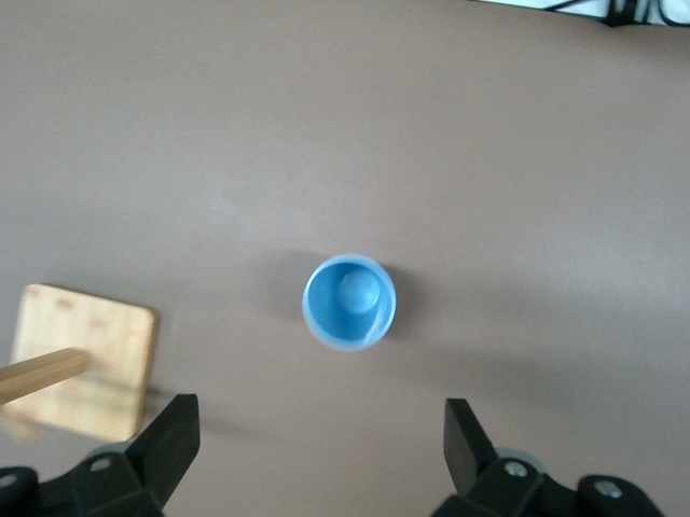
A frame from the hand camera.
Does the point at (164, 499) lie beyond 0.2 m of the camera? Write 1 for yes and 0 for no. -> 0
What's the length of the vector from the point at (171, 279) to the point at (424, 190)? -> Best guess: 0.303 m.
Find the distance between the point at (502, 318) and the camera. -> Its depth is about 0.448 m.
